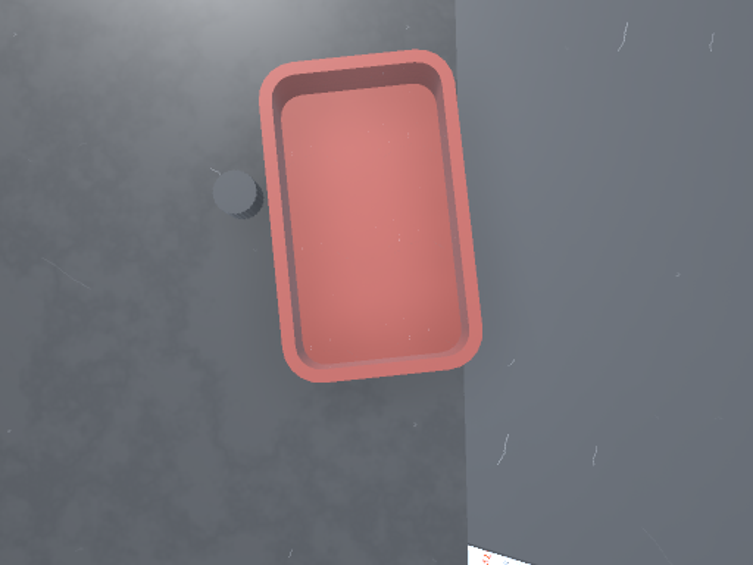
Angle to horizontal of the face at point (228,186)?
0 degrees
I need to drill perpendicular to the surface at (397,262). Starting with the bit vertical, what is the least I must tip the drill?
0 degrees
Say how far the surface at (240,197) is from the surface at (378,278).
9.4 cm
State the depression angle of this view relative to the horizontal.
87 degrees
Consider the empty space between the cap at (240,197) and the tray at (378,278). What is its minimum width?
0.8 cm
